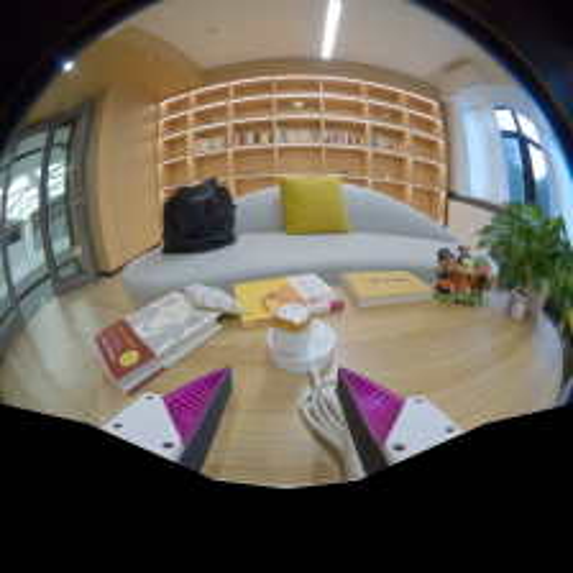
| the spot at pixel [274, 466] camera distance | 17 centimetres |
| est. distance the spot at pixel [274, 466] to the spot at pixel [305, 216] | 121 centimetres |
| the spot at pixel [313, 208] range from camera | 122 centimetres |
| camera distance the spot at pixel [113, 239] minus the spot at pixel [305, 216] | 53 centimetres |
| viewer distance to the spot at pixel [423, 254] | 94 centimetres |
| the spot at pixel [313, 208] to the spot at pixel [157, 177] dist | 236 centimetres |
| distant one of the spot at pixel [157, 177], the spot at pixel [274, 377] | the spot at pixel [157, 177] |
| point-to-point distance the spot at pixel [423, 254]–the spot at pixel [274, 377] | 98 centimetres |
